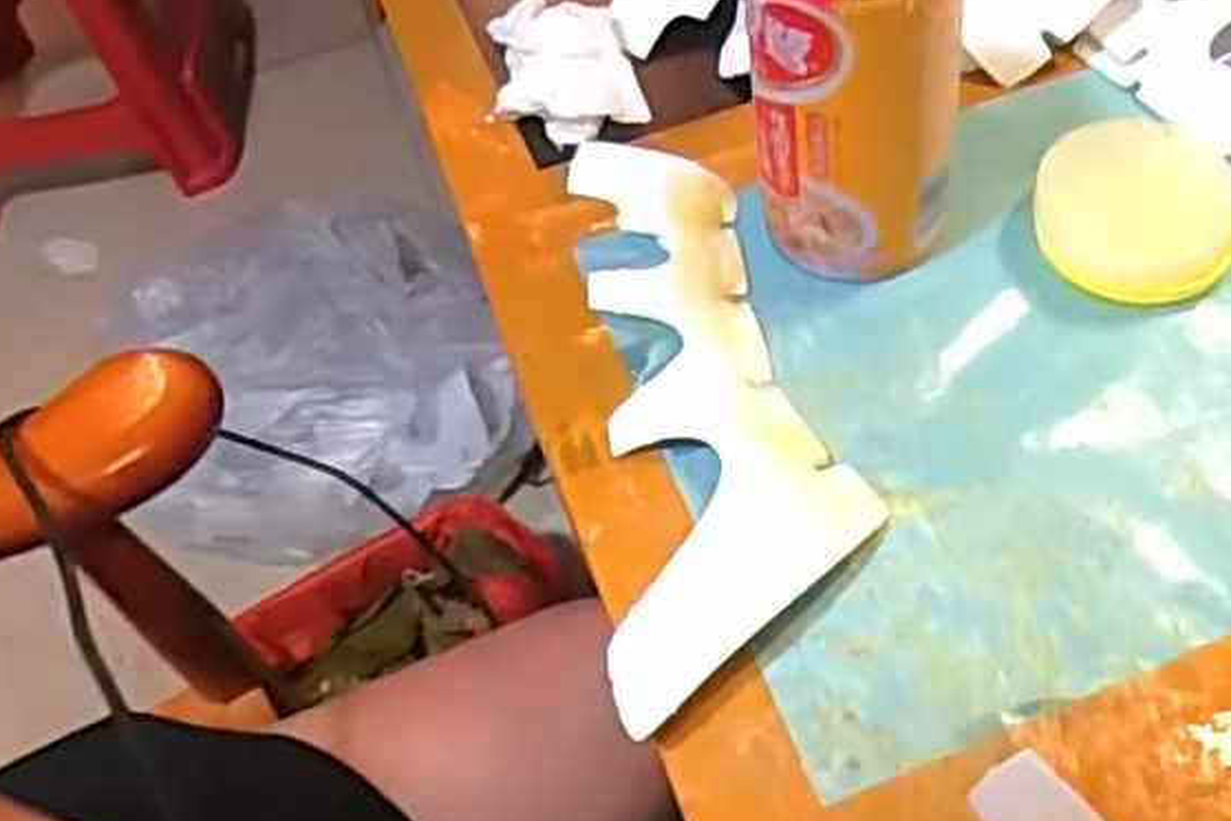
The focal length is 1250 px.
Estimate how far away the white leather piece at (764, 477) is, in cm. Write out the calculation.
Endpoints: (595, 140), (648, 742)
Physical size: about 19.0 cm
Size in pixels = sqrt((648 - 595)^2 + (742 - 140)^2) = 604 px
Distance from the camera = focal length * physical size / size in pixels = 1250 * 19.0 / 604 = 39.3 cm
